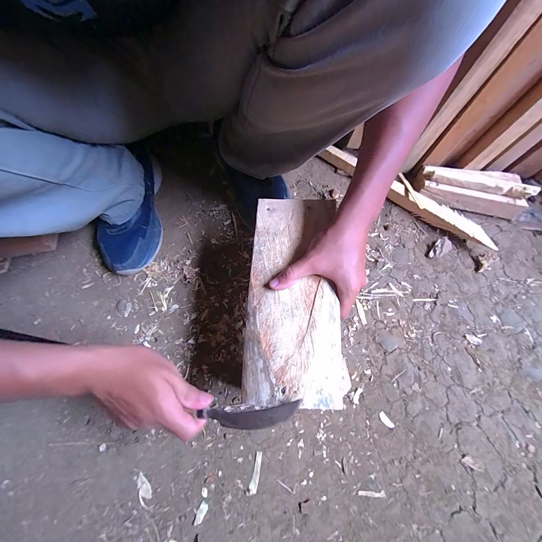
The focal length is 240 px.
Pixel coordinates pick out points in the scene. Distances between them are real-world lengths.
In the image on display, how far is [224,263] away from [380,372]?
33.4 centimetres

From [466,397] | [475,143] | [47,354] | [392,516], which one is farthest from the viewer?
[475,143]

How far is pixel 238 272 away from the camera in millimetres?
459

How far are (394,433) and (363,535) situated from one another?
0.425ft

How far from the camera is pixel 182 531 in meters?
0.316

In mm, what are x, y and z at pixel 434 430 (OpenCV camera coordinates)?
(245, 239, 355)

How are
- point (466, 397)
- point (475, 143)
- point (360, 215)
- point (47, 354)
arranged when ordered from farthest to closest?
point (475, 143) > point (466, 397) > point (360, 215) > point (47, 354)

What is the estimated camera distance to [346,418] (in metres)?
0.365

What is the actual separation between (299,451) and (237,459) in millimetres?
92

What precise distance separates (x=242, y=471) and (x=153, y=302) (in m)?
0.301

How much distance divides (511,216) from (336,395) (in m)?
0.550

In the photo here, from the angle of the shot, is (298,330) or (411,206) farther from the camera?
(411,206)

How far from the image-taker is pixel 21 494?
0.332 metres

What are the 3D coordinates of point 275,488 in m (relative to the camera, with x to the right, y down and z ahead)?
(0.006, 0.305, 0.332)

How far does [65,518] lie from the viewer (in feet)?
1.072

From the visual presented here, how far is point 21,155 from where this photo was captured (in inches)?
8.72

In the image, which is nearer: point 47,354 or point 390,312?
point 47,354

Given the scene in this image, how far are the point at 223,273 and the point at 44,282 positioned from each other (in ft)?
1.078

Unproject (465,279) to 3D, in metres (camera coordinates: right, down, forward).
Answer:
(0.372, 0.017, 0.452)

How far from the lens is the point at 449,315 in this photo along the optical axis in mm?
420

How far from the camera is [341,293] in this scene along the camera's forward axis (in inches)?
11.50

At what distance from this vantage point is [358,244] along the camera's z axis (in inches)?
11.54

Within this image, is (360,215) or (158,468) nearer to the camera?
(360,215)
